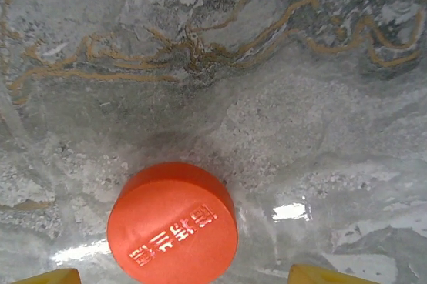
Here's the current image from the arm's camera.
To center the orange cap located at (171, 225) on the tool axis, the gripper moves 0.005 meters left and 0.004 meters up.
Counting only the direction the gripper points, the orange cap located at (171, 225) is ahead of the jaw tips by 0.023 meters.
